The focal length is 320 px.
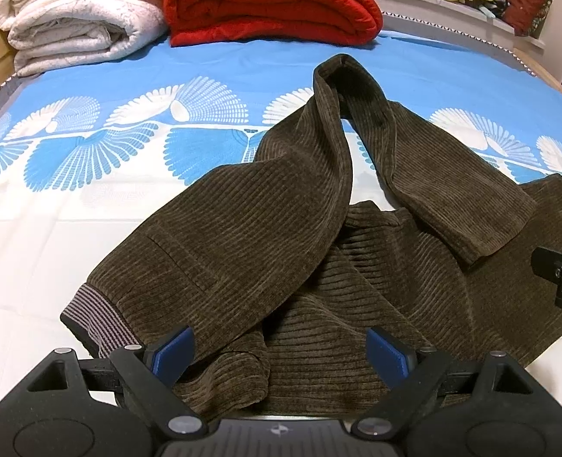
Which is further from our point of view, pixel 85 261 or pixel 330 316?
pixel 85 261

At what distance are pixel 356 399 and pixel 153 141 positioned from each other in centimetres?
46.0

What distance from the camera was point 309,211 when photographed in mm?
327

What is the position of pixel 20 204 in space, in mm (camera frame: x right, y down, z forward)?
(-418, -48, 392)

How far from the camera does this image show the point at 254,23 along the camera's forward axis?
2.386 feet

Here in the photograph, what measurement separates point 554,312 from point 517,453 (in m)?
0.355

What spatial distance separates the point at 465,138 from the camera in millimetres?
533

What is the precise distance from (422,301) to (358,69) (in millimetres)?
344

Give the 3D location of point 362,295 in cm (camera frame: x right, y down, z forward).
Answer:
(6.9, 5.6, 26.5)

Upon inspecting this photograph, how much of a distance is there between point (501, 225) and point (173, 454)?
1.532ft

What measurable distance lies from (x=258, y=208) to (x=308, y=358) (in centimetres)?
16.1

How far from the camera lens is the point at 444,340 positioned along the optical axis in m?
0.263

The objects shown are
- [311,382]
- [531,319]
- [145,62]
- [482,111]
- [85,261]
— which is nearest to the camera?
[311,382]

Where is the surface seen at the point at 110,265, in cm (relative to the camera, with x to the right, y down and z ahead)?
(-15.9, 3.2, 27.0)

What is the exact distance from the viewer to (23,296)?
0.300 meters

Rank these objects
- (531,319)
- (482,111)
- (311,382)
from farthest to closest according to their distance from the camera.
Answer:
(482,111) > (531,319) > (311,382)

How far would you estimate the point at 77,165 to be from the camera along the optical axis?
17.58 inches

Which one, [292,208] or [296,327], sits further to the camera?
[292,208]

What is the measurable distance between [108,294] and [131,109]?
1.438 ft

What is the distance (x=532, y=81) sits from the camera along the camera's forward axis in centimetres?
86.0

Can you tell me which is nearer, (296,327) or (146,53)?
(296,327)

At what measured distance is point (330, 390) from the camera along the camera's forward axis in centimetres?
23.1

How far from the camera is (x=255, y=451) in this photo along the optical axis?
0.163 ft
